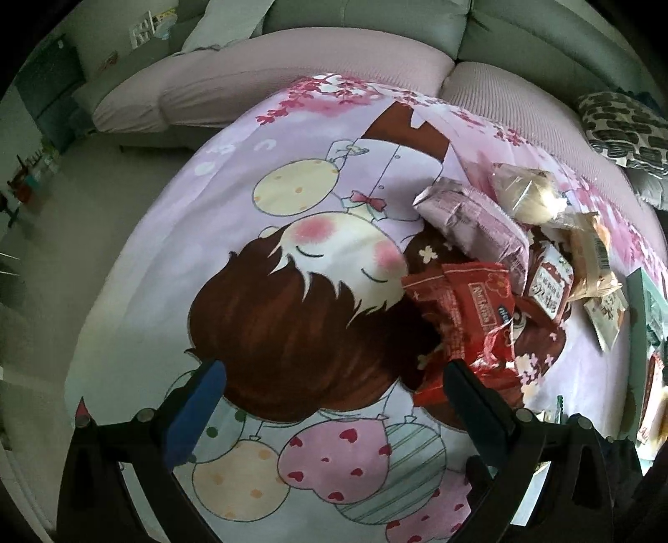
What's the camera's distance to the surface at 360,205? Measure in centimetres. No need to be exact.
18 centimetres
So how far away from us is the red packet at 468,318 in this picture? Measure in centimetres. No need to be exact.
12 centimetres
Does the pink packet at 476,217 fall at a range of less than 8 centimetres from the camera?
no
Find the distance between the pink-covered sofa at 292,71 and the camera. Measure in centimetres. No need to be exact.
37 centimetres
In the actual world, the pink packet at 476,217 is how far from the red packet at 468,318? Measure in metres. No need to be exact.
0.07 metres
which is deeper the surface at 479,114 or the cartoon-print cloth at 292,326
the surface at 479,114
